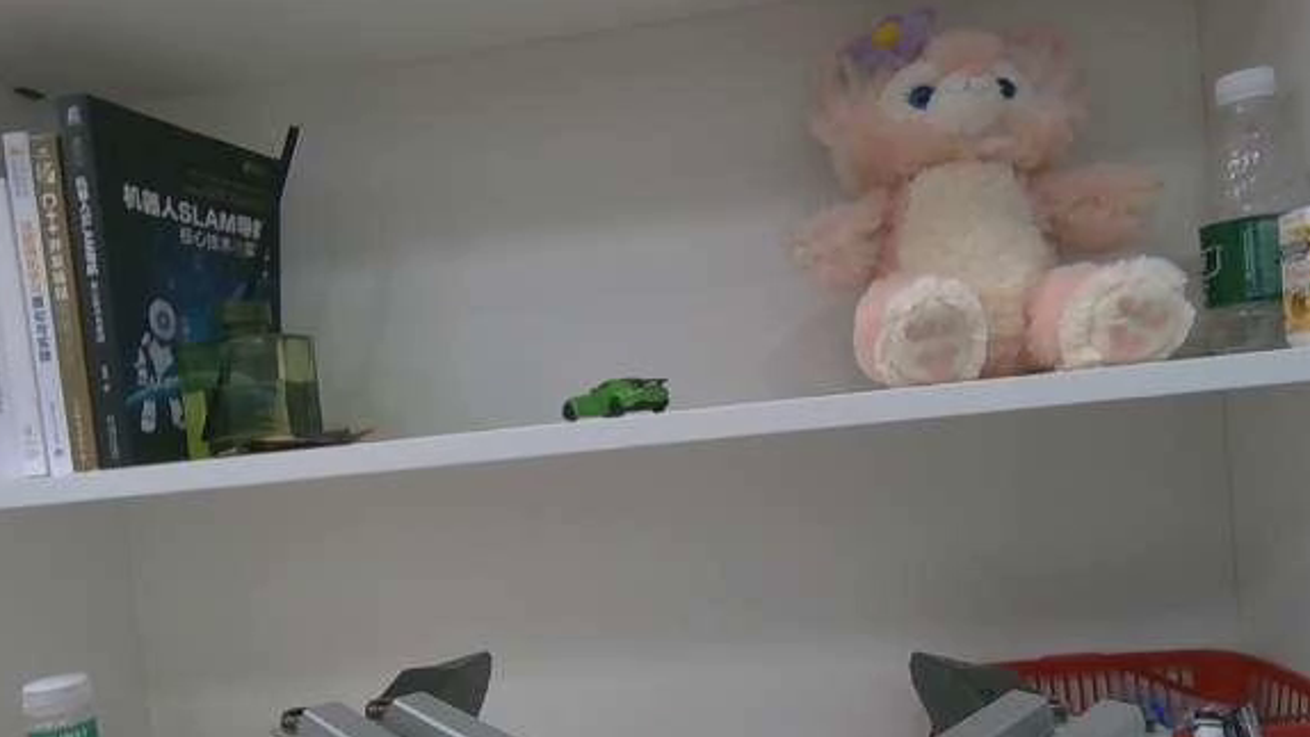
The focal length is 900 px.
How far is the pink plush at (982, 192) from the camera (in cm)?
58.5
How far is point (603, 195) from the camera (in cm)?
75.0
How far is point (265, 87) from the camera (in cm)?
77.9
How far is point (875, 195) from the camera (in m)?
0.626
